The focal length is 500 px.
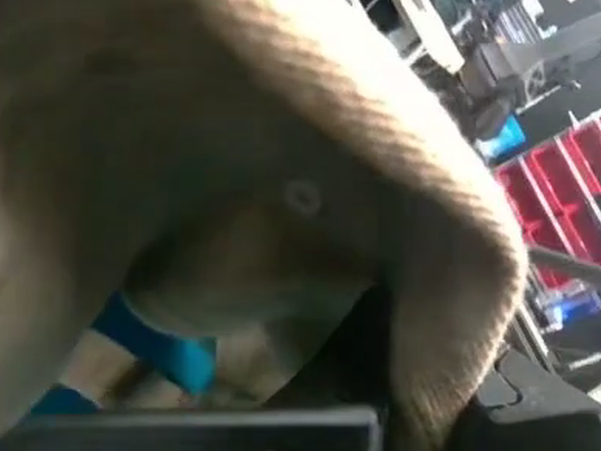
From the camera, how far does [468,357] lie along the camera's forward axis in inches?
2.66

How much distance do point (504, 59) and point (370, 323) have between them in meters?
0.563

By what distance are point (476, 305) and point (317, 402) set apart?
0.028 m

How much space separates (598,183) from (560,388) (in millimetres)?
4713

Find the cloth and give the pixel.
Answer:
[184, 147]

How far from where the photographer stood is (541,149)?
422.3cm

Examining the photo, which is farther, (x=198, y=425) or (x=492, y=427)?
(x=492, y=427)

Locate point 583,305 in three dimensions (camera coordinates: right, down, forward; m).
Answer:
(2.351, 0.663, 3.907)

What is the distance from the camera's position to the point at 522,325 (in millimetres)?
641

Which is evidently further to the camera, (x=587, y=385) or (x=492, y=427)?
(x=587, y=385)

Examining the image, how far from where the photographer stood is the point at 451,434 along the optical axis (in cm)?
6.8

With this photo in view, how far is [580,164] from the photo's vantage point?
4080mm

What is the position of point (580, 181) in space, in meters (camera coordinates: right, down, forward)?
(2.408, -0.380, 4.054)

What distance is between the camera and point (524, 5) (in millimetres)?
4491

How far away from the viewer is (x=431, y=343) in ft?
0.239

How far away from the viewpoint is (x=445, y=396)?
0.068 metres

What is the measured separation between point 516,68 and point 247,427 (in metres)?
0.603
